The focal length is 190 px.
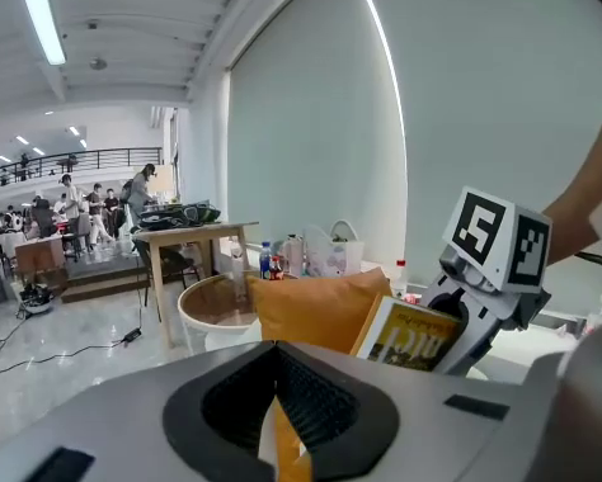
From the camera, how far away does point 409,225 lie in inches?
29.64

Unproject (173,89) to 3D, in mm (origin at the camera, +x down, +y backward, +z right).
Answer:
(-2238, -1988, -1759)

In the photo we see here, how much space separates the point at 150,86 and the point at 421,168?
10.919ft

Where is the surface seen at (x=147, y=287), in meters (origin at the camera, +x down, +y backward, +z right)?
(0.491, -1.611, -1.593)

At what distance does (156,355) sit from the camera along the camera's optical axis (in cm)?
84.9

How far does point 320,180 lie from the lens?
1103mm

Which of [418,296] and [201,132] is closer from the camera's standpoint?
[418,296]

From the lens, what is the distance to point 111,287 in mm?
1501

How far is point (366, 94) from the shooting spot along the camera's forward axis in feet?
2.580

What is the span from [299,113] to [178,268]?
4.785 feet

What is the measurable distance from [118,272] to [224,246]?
146.2 centimetres

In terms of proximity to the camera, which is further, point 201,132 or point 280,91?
point 201,132

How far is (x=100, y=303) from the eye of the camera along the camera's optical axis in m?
1.266

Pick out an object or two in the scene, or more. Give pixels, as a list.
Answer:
- book (412, 334)

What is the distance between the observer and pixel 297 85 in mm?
1059

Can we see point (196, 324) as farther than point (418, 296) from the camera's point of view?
No

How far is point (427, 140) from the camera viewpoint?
0.647 m

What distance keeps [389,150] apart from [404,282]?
1.859ft
